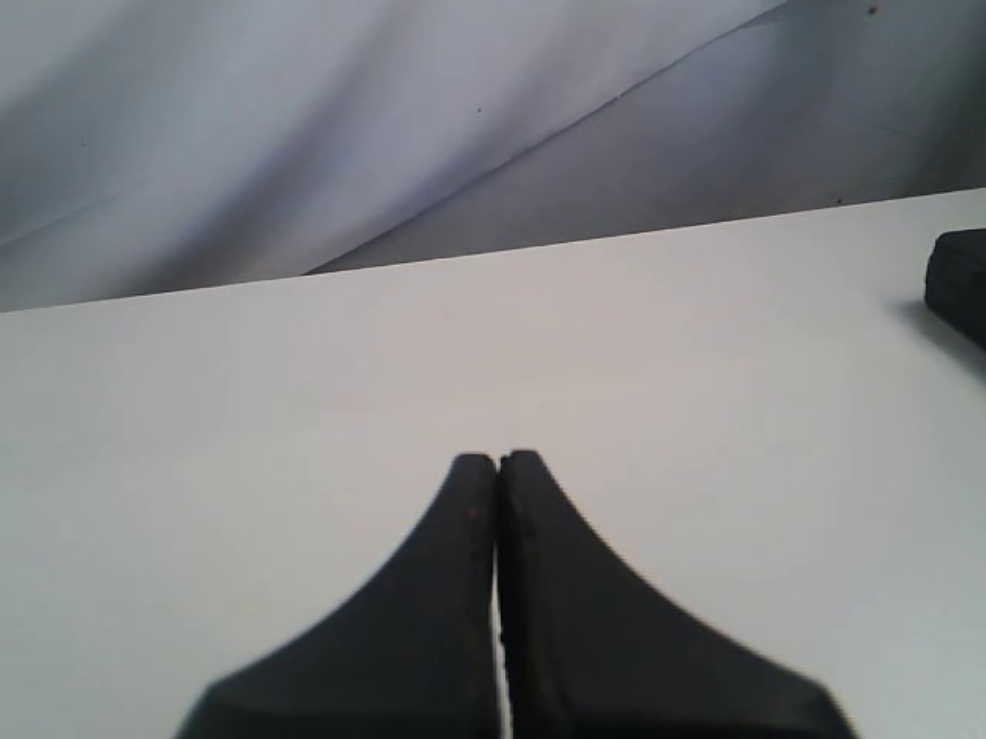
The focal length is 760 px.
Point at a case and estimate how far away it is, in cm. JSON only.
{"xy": [963, 284], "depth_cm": 50.2}
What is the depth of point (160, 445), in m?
0.48
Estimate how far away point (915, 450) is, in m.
0.42
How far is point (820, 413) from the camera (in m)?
0.46
